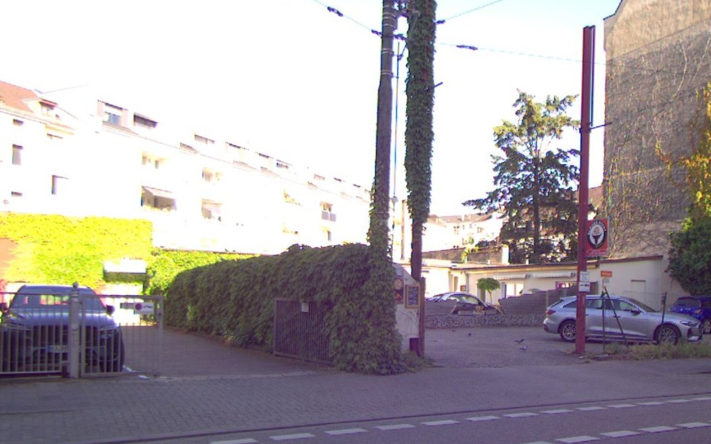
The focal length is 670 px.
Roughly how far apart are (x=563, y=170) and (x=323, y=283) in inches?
1634

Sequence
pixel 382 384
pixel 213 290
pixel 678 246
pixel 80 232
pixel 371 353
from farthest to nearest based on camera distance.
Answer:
1. pixel 80 232
2. pixel 678 246
3. pixel 213 290
4. pixel 371 353
5. pixel 382 384

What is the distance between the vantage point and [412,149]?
14.7m

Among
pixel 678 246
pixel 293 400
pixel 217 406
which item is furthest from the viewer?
pixel 678 246

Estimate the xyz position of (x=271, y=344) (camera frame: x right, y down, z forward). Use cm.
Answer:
(-208, 295, 1660)

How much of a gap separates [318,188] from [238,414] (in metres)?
71.5

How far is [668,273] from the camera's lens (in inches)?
1249

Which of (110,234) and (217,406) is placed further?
(110,234)

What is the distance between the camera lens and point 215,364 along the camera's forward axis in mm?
13644

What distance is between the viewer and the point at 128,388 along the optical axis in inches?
395

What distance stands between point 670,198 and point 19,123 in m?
43.9

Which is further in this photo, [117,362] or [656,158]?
[656,158]

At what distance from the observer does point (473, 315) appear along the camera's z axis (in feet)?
89.5

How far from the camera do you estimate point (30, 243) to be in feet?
110

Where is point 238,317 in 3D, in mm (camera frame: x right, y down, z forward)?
(-3301, 2624, 19174)

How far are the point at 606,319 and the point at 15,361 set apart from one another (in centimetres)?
1574

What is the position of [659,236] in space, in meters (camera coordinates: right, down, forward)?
(15.33, 0.68, 32.38)

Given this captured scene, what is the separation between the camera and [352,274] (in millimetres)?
12965

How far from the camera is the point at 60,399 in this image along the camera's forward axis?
9.31 metres

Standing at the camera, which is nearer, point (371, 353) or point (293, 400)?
point (293, 400)

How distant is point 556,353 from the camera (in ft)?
51.9

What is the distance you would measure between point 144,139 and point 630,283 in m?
41.8

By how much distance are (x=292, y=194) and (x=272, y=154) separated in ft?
18.3
